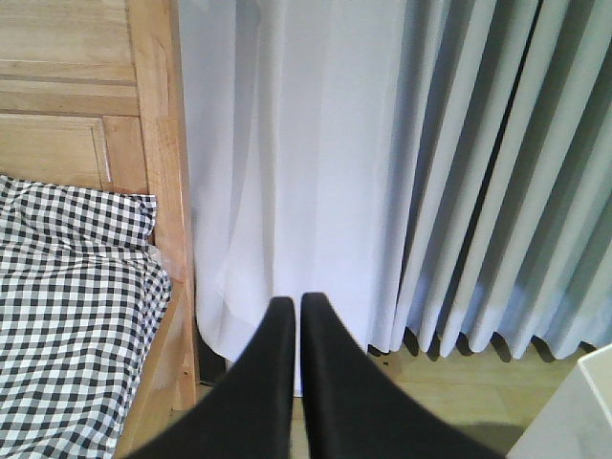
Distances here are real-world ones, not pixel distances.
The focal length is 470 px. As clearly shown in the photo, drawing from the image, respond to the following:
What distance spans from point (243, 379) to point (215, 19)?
88.9 cm

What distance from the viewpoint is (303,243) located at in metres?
1.008

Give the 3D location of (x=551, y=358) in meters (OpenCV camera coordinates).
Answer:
(0.750, 0.434, 1.406)

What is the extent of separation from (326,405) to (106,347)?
25.98 inches

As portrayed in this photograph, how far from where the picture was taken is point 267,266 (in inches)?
39.50

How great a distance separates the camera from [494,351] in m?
1.419

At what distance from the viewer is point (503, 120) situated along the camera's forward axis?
102.9 centimetres

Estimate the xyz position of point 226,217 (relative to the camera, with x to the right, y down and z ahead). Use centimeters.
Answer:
(-15.4, 1.6, 105.4)

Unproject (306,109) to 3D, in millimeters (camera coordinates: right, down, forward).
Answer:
(21, -192, 903)

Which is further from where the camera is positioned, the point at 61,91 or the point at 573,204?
the point at 573,204

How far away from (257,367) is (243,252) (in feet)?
3.314

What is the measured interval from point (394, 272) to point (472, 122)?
1.322 ft

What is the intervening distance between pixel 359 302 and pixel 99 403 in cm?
61.6

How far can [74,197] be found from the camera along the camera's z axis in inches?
33.02

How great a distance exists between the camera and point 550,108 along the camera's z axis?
1037mm

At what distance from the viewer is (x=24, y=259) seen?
0.743 metres

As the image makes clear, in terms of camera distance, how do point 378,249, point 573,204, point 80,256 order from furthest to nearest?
point 573,204 → point 378,249 → point 80,256

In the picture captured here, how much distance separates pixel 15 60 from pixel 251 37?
397mm

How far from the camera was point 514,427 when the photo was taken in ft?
3.926

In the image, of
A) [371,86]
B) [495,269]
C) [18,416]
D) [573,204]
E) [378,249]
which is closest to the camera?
[18,416]

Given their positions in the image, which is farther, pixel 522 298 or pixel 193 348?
pixel 522 298

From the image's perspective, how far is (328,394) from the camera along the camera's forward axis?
3.01 inches

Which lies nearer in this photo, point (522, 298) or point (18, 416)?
point (18, 416)
